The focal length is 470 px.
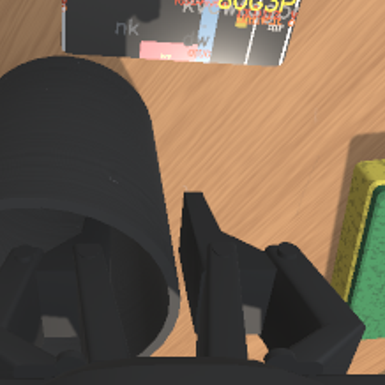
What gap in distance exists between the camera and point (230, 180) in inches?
8.65

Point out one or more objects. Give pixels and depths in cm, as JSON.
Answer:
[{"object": "mug", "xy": [25, 160], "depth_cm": 11.3}]

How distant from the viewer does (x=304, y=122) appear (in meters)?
0.21

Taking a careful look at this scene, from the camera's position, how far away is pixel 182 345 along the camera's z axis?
0.950 feet

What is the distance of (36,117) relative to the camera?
0.13 metres

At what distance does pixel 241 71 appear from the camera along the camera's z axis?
0.19 m

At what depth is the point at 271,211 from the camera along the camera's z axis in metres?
0.23

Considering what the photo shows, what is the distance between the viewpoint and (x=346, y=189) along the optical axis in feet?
0.76
